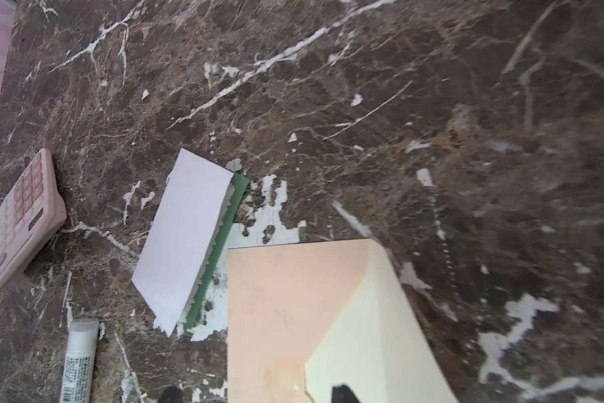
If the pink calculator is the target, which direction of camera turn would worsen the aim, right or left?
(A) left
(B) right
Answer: (B)
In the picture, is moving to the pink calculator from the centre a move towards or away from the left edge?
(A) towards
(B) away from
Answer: (A)
